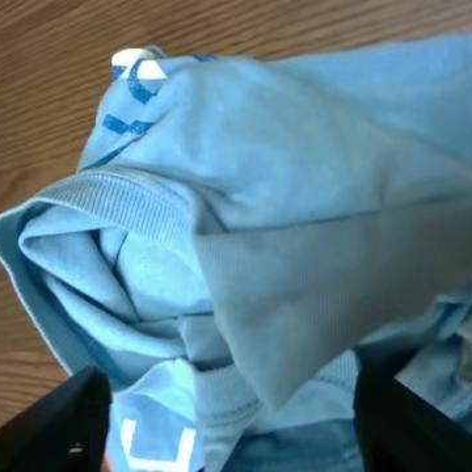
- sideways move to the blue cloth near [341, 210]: Right: 3.6 cm.
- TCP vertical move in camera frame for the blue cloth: Up.
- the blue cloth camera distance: 14.1 cm.
